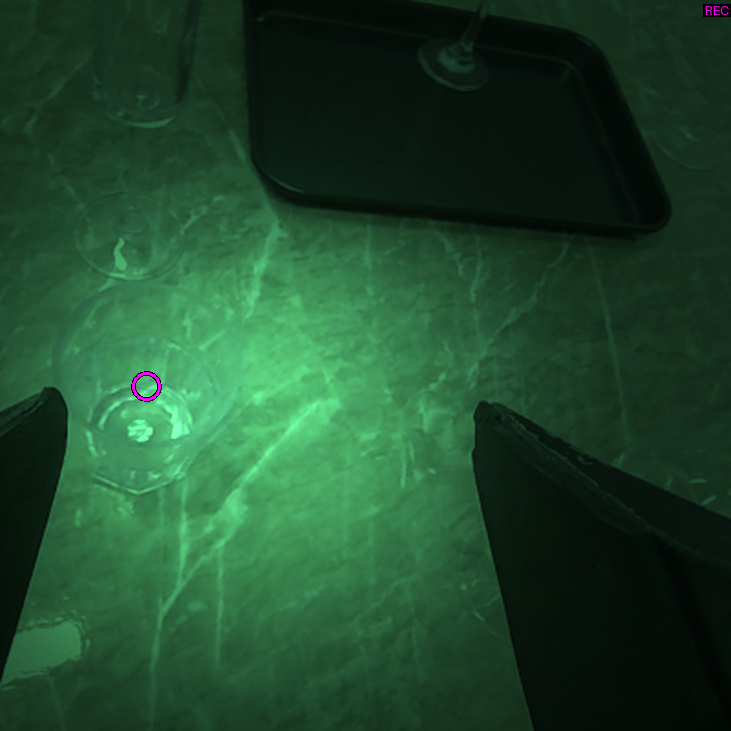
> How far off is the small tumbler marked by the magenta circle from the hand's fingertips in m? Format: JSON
{"answer_m": 0.268}
